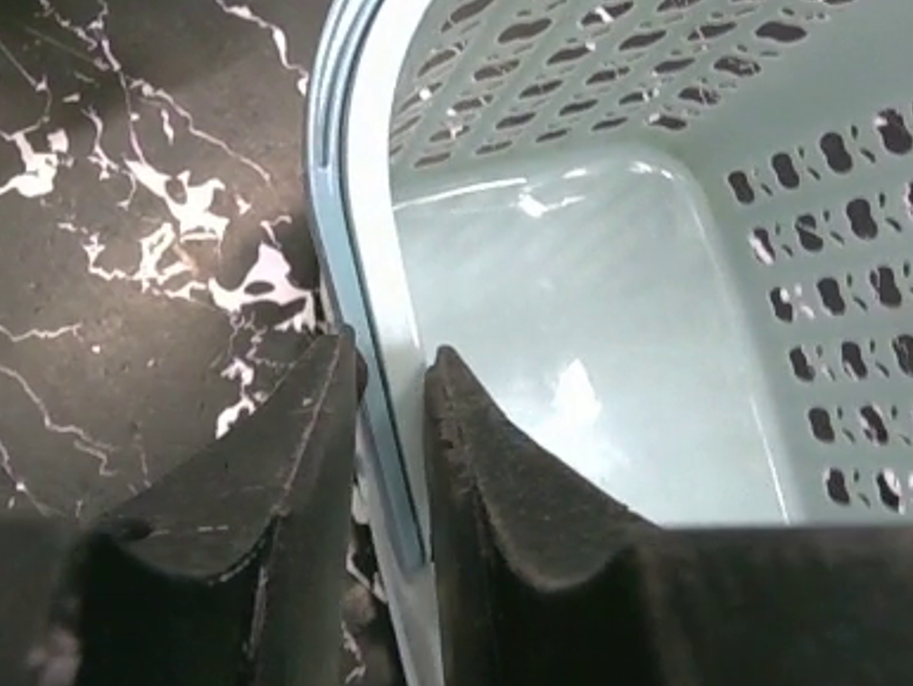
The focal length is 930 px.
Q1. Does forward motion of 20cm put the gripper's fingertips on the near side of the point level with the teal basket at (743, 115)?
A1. no

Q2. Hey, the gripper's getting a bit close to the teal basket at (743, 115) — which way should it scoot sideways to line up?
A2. right

